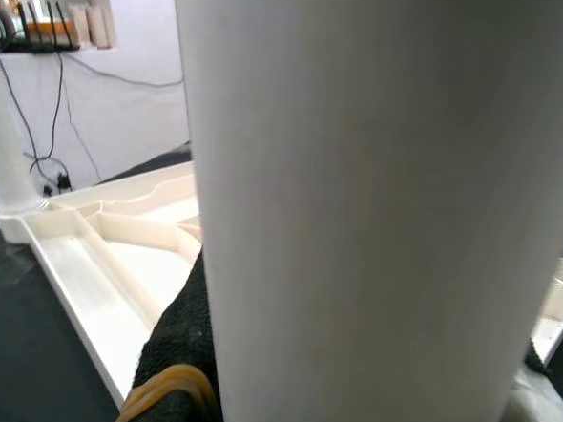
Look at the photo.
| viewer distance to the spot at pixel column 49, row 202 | 335 mm. |
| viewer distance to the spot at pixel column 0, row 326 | 247 mm. |
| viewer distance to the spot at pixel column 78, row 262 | 286 mm. |
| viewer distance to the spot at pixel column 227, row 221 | 60 mm. |
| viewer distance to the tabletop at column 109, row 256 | 281 mm. |
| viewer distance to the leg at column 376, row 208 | 51 mm. |
